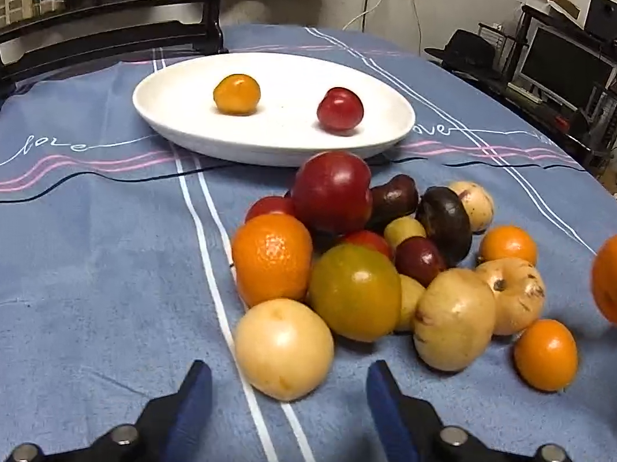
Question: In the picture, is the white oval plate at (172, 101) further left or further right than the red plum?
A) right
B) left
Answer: B

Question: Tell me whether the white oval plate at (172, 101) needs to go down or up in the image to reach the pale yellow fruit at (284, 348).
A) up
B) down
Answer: B

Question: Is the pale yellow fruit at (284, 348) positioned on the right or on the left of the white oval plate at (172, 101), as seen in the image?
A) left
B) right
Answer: B

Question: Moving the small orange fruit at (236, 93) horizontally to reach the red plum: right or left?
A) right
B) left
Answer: A

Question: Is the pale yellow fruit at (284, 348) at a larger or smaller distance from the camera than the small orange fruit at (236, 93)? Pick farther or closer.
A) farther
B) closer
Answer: B

